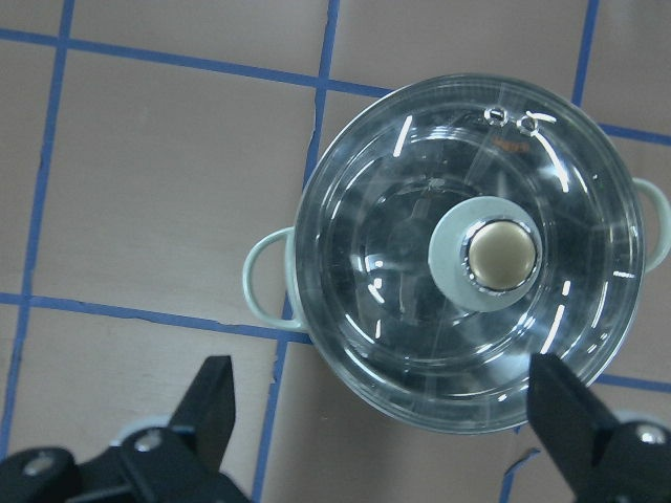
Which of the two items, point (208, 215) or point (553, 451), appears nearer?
point (553, 451)

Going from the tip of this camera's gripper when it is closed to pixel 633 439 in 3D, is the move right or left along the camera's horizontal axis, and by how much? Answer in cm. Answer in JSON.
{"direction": "right", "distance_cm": 4.6}

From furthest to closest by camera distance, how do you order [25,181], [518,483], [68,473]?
[518,483] → [25,181] → [68,473]

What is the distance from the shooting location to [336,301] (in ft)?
1.173

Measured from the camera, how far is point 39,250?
1.470 ft

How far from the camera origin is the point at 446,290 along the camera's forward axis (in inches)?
11.63

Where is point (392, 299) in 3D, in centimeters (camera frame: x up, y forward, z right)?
(-4.0, 39.4, 3.9)

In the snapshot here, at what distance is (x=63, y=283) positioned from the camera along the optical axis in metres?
0.450

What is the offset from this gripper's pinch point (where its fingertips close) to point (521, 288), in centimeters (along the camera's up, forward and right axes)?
(1.6, 12.5, 9.1)

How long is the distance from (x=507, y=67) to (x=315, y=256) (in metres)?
0.279

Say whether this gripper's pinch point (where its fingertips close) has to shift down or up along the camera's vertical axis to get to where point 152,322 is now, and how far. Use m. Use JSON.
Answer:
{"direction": "down", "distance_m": 0.029}

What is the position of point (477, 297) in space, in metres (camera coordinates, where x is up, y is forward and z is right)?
(-0.028, 0.288, 0.078)

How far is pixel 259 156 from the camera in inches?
17.95

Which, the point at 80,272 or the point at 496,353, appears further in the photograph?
the point at 80,272

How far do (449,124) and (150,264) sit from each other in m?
0.294

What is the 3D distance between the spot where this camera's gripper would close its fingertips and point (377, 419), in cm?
33.7

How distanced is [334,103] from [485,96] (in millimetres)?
164

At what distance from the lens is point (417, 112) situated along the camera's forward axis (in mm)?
341

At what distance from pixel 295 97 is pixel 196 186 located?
0.402 ft

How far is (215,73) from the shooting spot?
0.451 m

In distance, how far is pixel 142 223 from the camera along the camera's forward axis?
45.2 centimetres

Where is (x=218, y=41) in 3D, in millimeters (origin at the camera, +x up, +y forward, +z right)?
(192, 450, -115)

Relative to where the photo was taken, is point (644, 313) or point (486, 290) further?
point (644, 313)

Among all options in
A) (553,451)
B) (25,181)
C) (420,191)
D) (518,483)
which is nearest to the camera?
(553,451)

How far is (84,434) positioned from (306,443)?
20.7 centimetres

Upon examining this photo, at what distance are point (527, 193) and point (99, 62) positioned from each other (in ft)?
1.283

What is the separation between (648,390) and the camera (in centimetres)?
48.4
